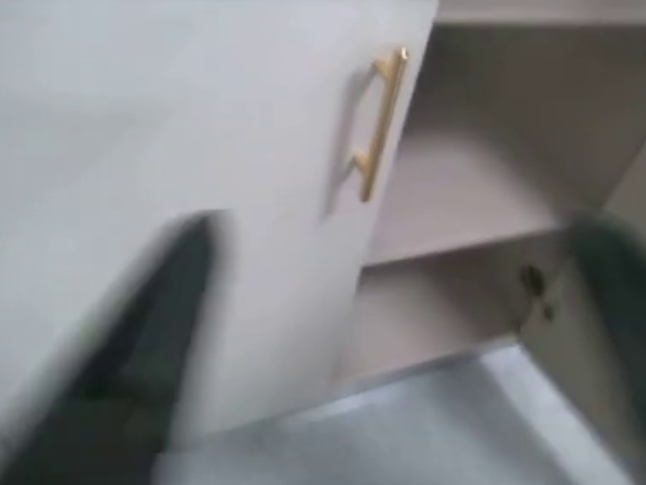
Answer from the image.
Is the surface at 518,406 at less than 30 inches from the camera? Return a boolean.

false

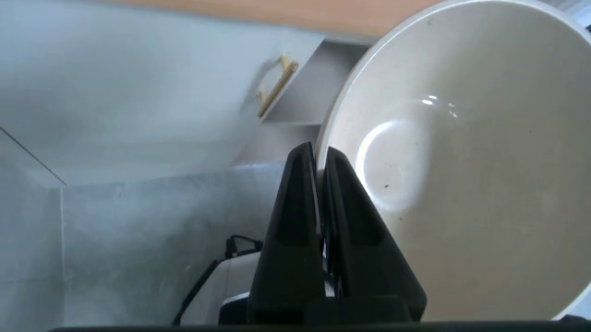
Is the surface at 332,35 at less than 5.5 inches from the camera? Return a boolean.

false

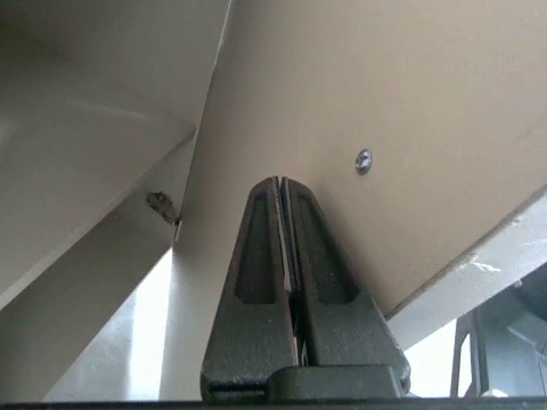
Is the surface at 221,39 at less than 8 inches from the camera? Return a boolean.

false

